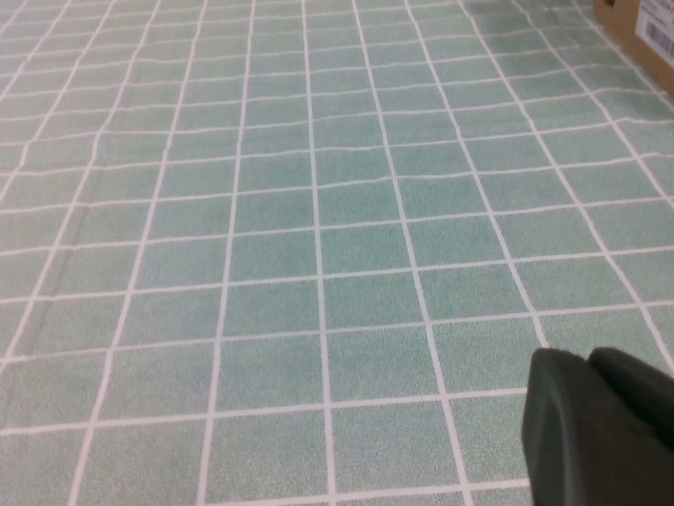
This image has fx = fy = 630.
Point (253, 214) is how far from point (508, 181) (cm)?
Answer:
16 cm
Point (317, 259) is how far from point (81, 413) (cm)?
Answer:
14 cm
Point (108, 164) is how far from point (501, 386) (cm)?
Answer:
30 cm
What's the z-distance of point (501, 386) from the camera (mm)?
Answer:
275 mm
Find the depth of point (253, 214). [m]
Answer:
0.38 m
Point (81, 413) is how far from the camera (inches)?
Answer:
11 in
